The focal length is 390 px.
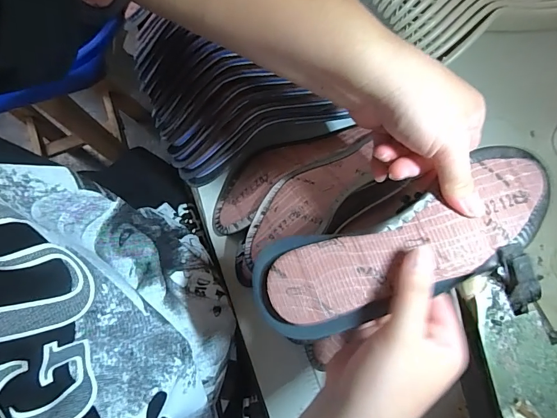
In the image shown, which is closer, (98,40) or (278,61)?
(278,61)

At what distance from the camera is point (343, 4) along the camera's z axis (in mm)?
218

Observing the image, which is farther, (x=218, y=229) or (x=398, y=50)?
(x=218, y=229)

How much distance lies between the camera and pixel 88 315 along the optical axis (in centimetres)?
21.0

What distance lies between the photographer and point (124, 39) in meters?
1.372

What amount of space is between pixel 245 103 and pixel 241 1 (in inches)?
8.46

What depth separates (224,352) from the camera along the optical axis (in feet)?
1.254

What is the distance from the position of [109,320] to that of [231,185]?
0.260 meters

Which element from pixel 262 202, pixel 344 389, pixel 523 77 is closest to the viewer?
pixel 344 389

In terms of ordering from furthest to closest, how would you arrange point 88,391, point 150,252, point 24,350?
point 150,252, point 88,391, point 24,350

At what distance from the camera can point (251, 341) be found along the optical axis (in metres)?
0.431

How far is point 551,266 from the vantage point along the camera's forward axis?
17.20 inches

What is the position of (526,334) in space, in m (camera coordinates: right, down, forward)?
(0.167, 0.084, 0.256)

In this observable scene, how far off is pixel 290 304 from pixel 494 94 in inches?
16.23

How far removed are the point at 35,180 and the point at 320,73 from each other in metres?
0.180

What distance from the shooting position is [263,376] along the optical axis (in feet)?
1.408

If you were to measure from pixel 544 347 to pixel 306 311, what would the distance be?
0.160m

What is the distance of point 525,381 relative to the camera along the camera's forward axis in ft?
0.818

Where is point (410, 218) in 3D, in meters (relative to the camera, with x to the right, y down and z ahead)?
(0.092, 0.007, 0.268)

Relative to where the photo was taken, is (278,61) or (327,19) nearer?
(327,19)

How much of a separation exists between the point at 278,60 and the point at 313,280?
147 mm

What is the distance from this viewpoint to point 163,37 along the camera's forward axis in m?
0.451

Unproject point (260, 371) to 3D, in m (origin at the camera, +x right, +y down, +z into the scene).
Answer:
(-0.020, 0.182, 0.430)
